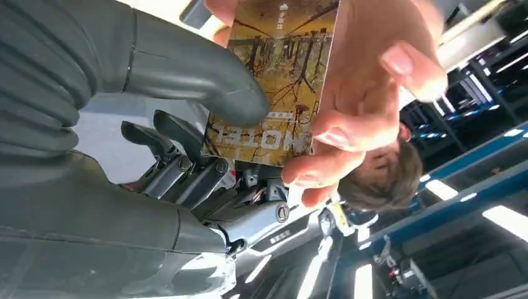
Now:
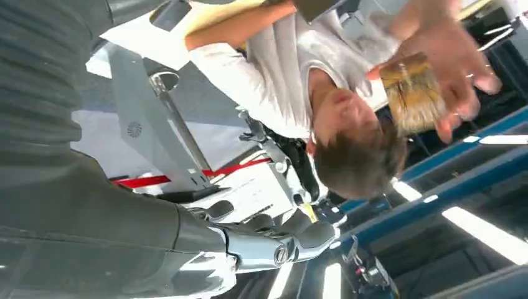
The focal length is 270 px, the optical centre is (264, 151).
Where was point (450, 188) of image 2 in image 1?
[491, 185]
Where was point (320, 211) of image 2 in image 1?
[349, 211]
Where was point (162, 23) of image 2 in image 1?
[191, 21]
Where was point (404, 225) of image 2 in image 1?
[439, 225]
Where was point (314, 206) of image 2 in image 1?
[342, 205]
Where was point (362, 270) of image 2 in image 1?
[396, 271]
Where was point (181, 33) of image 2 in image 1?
[211, 30]
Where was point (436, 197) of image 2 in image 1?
[475, 195]
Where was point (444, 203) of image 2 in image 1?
[484, 201]
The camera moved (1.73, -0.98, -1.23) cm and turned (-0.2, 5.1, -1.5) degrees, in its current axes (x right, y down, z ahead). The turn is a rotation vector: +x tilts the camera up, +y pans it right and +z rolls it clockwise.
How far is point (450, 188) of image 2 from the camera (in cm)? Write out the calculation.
In image 1: (491, 185)
Lens distortion: small
Corrected for the turn = (491, 185) rotated by (0.2, -5.1, 1.5) degrees = (452, 187)
Shift in x = 452 - 450 = 2 px, too small to triangulate
Depth ~ 341.3 cm
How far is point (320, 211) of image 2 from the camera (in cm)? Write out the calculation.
In image 1: (349, 211)
Lens distortion: small
Corrected for the turn = (349, 211) rotated by (0.2, -5.1, 1.5) degrees = (322, 210)
Shift in x = 322 - 320 = 2 px, too small to triangulate
Depth ~ 212.6 cm
